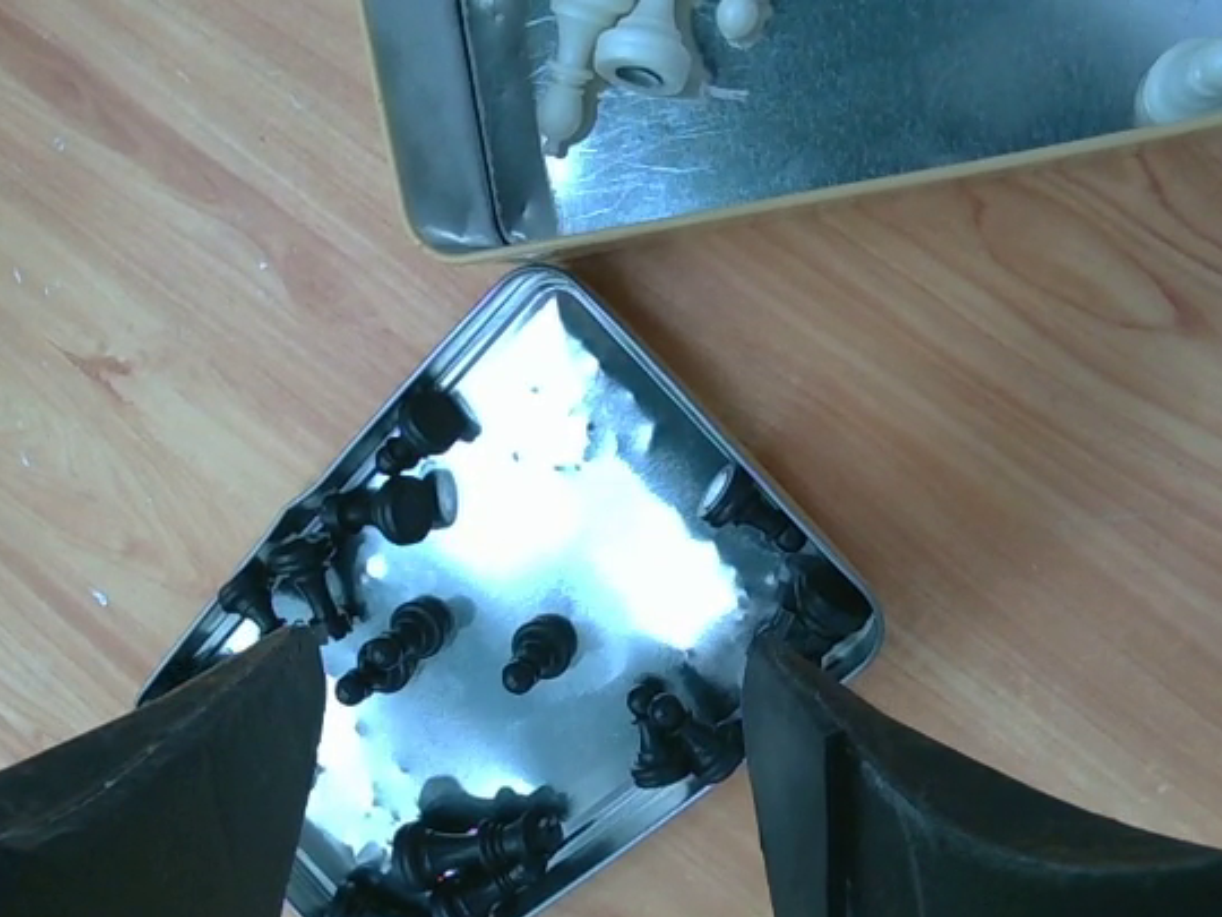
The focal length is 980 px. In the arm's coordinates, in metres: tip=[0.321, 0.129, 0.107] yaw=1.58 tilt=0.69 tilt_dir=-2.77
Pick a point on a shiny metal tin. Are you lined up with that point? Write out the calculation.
Shiny metal tin: at (580, 542)
Going straight down, the gripper lands at: (652, 526)
Error right in the picture ≈ -0.019 m
Error up in the picture ≈ -0.006 m
Picture right, in the arm's axes = (cos(yaw), sin(yaw)) = (cos(1.58), sin(1.58)) = (-0.009, 1.000)
Picture up, in the arm's axes = (-sin(yaw), cos(yaw)) = (-1.000, -0.009)
Move = error right · picture right + error up · picture up = -0.019 · (-0.009, 1.000) + (-0.006) · (-1.000, -0.009) = (0.006, -0.019) m
New position = tip + move = (0.321, 0.129) + (0.006, -0.019) = (0.327, 0.110) m
Length of the move = √(0.006² + (-0.019)²) = 0.01992 m
Lined up (within 0.02 m)? 0.01992 < 0.02, so yes
